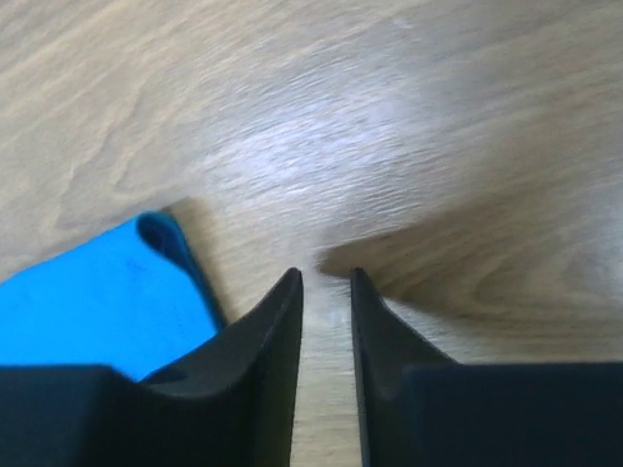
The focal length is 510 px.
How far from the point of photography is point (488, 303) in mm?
137

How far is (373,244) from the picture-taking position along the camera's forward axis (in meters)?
0.148

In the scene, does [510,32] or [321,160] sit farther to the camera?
[321,160]

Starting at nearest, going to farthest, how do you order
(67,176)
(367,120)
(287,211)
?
(367,120) → (287,211) → (67,176)

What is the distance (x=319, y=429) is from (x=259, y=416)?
115 mm

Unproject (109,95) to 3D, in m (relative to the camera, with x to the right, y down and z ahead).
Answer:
(-0.069, -0.048, 0.175)

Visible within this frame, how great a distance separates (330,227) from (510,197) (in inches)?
2.08

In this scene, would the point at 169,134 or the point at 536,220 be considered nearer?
the point at 536,220

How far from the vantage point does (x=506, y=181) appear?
0.125m

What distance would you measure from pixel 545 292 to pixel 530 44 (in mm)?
63

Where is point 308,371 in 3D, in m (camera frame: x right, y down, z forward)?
(-0.001, 0.047, 0.174)

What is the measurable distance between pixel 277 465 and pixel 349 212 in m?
0.076

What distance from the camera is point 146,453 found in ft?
0.141

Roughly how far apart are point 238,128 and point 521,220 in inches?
3.42

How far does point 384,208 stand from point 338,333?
1.81 inches

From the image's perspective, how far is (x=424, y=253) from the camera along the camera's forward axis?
14.1cm

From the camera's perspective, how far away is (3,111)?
203 mm

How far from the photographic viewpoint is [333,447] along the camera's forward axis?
0.588ft

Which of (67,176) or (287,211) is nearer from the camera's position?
(287,211)

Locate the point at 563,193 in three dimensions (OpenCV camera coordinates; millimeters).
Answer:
(62, -10, 119)

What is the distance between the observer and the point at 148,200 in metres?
0.182

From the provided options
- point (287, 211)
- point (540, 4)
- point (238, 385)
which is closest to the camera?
point (238, 385)

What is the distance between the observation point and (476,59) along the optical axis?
0.390ft
